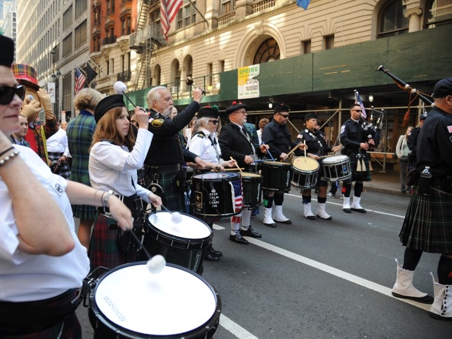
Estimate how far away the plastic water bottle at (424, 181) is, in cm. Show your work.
Edges: (426, 166), (423, 195)
Actual span ≈ 27.7 cm
Span in pixels = √((426 − 423)² + (195 − 166)²) = 29 px
Focal length ≈ 360 px
Distance from the camera = focal length × actual span / span in pixels = 360 × 27.7 / 29 = 343.9 cm
